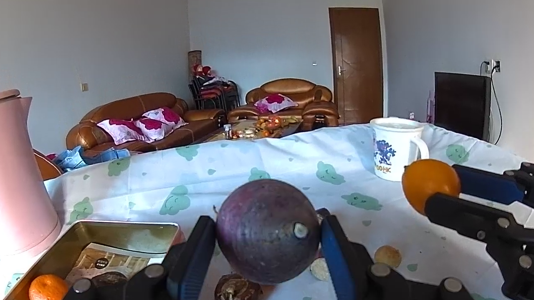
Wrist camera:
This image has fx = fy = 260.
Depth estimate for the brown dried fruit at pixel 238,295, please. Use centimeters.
18.4
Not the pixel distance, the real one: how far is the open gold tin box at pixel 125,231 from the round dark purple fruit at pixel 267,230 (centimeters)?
22.5
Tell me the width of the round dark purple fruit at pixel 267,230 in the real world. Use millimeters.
46
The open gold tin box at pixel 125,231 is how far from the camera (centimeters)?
24.7
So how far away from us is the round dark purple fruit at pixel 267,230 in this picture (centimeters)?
10.0
